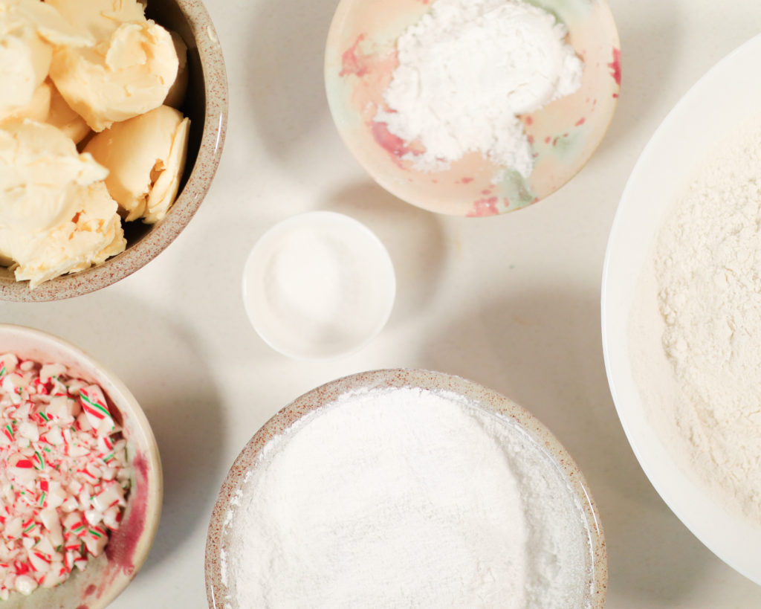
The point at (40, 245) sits 37.6 cm from the camera.
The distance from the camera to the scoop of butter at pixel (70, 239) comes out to 38.0 cm.
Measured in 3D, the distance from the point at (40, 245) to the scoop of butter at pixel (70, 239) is 1.1 cm.
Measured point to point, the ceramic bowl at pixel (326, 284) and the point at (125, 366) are 9.5 cm apart.
